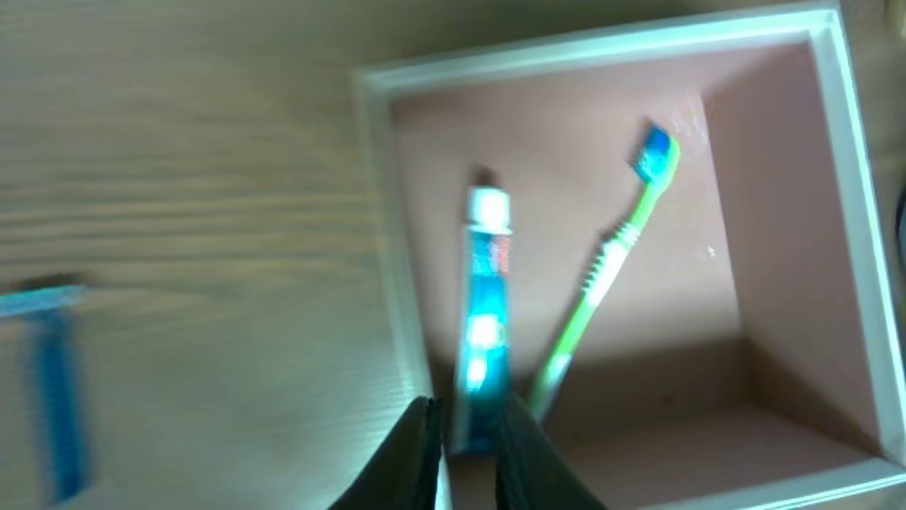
Question: What horizontal-and-vertical displacement aligns the gripper with the green toothbrush @ (658, 155), in meters? Answer in JSON. Count left and down as positive.
Answer: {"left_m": -0.119, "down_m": -0.007}

Question: Which way should the end effector shift to line up with the container @ (728, 410), left or right? Answer in JSON.
Answer: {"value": "right"}

